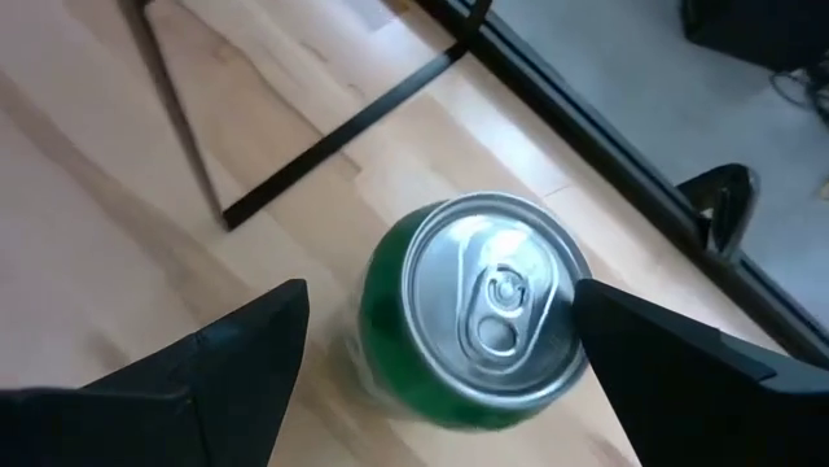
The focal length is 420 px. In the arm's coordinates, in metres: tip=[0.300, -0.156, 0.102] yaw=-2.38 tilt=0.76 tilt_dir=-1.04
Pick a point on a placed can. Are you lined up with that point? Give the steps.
Placed can: at (468, 352)
Where the gripper would land, going straight down: (452, 300)
Error right in the image: about 0.000 m
Error up in the image: about -0.014 m
Image right, in the arm's axes = (cos(yaw), sin(yaw)) = (cos(-2.38), sin(-2.38)) = (-0.724, -0.690)
Image up, in the arm's axes = (-sin(yaw), cos(yaw)) = (0.690, -0.724)
Move = error right * image right + error up * image up = 0.000 * (-0.724, -0.690) + (-0.014) * (0.690, -0.724) = (-0.010, 0.010) m
Target = tip + move = (0.300, -0.156) + (-0.010, 0.010) = (0.290, -0.146) m
Length of the move = sqrt((-0.010)^2 + 0.010^2) = 0.014 m
Lined up (within 0.02 m)? 0.014 < 0.02, so yes
